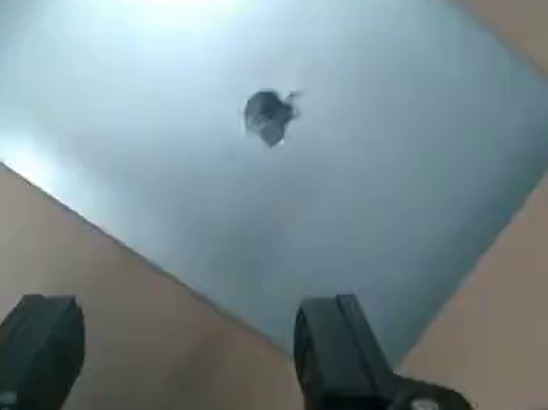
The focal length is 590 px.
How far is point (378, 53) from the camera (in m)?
0.324
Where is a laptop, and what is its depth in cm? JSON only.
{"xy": [204, 63], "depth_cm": 32.0}
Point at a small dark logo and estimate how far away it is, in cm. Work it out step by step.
Pixel: (269, 113)
Opposite edges: (249, 99), (289, 124)
Size in the image = sqrt((289 - 249)^2 + (124 - 99)^2) = 47 px
Actual size ≈ 2.6 cm
Distance = focal length * actual size / size in the image = 590 * 2.6 / 47 = 32.6 cm
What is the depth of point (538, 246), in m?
0.349
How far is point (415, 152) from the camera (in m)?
0.334
